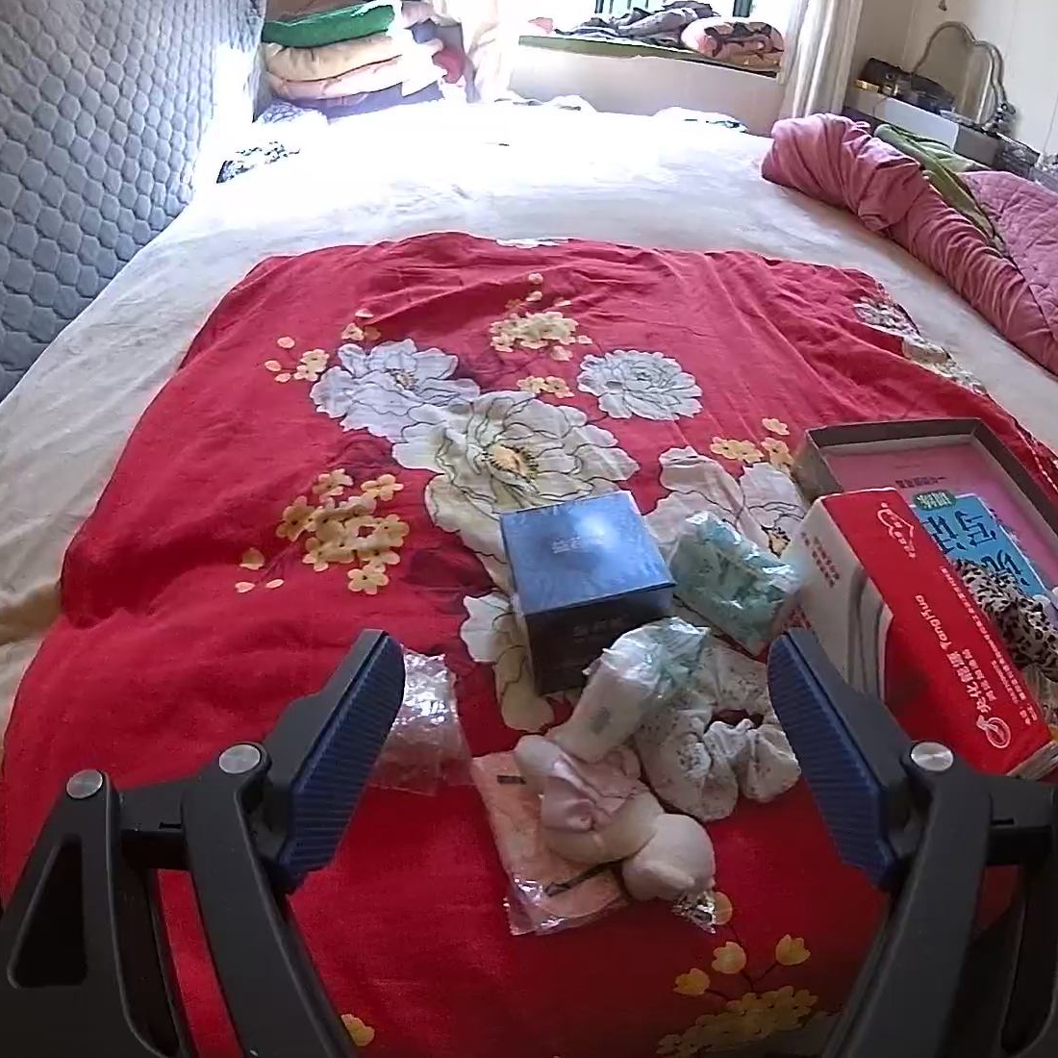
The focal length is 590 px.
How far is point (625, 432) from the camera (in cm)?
45.5
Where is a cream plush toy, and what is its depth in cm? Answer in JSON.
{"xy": [598, 812], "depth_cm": 21.7}
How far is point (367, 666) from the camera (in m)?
0.10
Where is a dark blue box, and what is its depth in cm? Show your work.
Location: (588, 569)
Edge pixels: (513, 605), (669, 575)
Size in pixels = √((669 - 513)² + (605 - 575)²) = 159 px
Physical size ≈ 7.6 cm
Depth = focal length × physical size / size in pixels = 590 × 7.6 / 159 = 28.2 cm
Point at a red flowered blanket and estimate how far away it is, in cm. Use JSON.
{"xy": [315, 482], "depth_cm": 37.8}
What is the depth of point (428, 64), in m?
1.52
